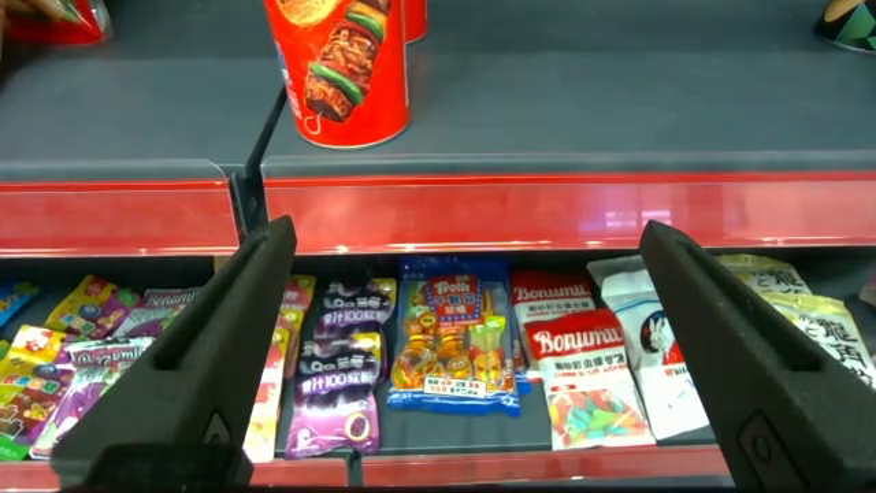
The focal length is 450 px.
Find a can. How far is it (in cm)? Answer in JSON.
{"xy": [338, 36], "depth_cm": 20.2}
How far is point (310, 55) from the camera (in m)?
0.209
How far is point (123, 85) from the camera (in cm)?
30.0
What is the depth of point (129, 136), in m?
0.253
